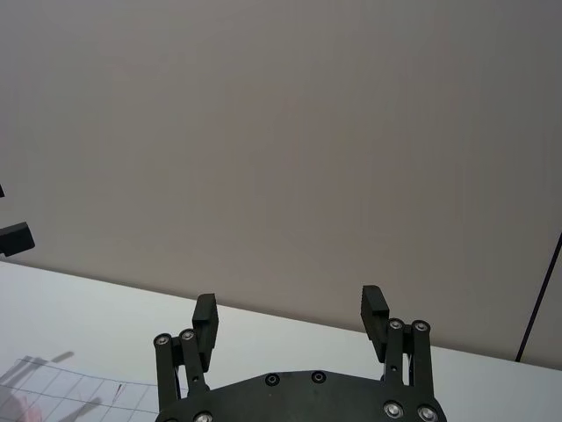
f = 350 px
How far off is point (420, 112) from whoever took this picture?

33 centimetres

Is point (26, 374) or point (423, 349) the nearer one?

Point (423, 349)

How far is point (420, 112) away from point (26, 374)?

50 centimetres

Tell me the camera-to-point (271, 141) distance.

38 centimetres

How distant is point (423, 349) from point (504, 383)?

34 centimetres

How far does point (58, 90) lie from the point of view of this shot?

42 centimetres

